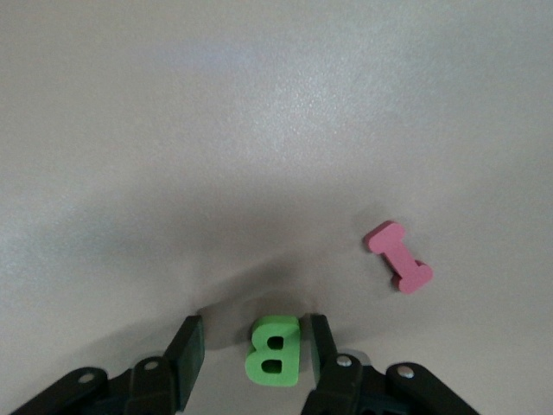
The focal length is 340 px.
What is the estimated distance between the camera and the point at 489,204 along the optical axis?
0.491 feet

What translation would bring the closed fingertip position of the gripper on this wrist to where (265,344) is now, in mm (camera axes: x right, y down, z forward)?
(5, 1, -14)

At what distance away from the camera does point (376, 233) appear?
5.69 inches

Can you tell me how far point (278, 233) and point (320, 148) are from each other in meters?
0.042

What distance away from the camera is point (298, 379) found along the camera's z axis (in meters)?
0.160

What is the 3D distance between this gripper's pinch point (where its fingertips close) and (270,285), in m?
0.027

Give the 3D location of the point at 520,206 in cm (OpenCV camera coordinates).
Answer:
(11.0, -0.1, 15.0)

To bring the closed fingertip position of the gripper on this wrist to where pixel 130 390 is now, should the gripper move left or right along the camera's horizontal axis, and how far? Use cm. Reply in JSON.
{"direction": "left", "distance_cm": 3.4}

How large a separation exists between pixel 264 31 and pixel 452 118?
8.9 centimetres

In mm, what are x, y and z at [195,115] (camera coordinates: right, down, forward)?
(-35, -40, 143)

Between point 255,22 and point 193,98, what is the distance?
0.041 metres

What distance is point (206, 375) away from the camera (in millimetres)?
159

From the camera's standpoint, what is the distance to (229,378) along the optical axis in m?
0.160

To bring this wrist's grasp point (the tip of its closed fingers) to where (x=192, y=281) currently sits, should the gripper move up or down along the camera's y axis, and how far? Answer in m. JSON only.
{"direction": "up", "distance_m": 0.027}

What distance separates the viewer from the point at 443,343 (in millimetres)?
158

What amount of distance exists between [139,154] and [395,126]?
0.367ft

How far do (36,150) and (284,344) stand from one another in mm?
139

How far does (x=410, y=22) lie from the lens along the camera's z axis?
0.456 ft

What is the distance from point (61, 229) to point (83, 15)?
9.2 cm

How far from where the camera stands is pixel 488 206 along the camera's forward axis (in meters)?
0.150

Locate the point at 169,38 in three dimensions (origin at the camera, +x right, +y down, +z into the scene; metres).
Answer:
(-0.045, -0.071, 0.139)

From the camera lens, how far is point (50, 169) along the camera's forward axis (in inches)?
5.74
